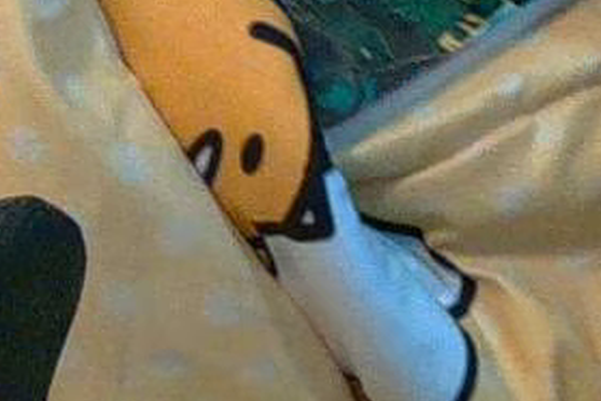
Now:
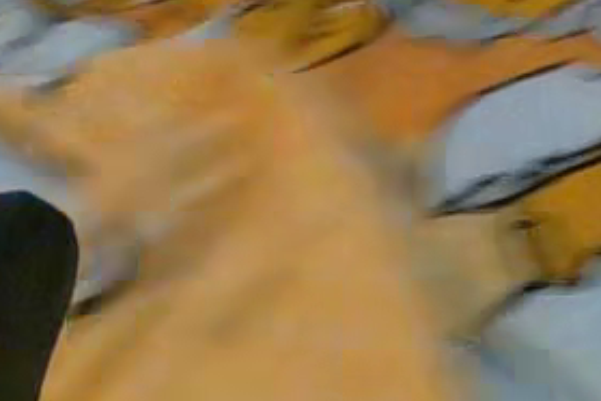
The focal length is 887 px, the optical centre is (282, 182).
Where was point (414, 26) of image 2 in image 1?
out of view
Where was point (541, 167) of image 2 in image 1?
out of view
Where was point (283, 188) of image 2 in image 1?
out of view
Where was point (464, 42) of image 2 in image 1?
out of view
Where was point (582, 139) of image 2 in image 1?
out of view
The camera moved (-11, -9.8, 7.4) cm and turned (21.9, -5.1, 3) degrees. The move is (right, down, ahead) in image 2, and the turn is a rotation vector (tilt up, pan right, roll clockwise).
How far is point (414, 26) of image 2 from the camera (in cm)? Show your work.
Match in image 1: out of view, so can't triangulate
Depth ≈ 56.2 cm
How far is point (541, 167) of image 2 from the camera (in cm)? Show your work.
Match in image 1: out of view, so can't triangulate
Depth ≈ 41.6 cm
